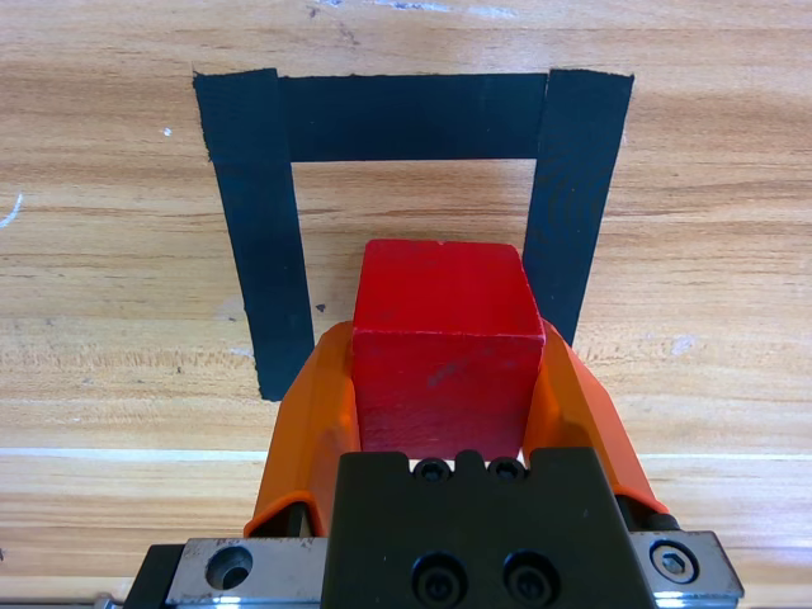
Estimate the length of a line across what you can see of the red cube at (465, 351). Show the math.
Actual size ≈ 4.0 cm
Edge pixels: (352, 347), (541, 354)
Apparent size = √((541 - 352)² + (354 - 347)²) = 189 px
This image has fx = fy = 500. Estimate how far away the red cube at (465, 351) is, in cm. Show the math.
Depth = focal length · actual size / apparent size = 500 · 4.0 / 189 = 10.6 cm
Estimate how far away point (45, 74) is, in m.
0.116
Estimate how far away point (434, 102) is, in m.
0.119
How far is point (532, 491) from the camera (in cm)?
7.3
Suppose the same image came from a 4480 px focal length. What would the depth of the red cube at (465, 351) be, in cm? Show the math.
Depth = focal length · actual size / apparent size = 4480 · 4.0 / 189 = 94.8 cm
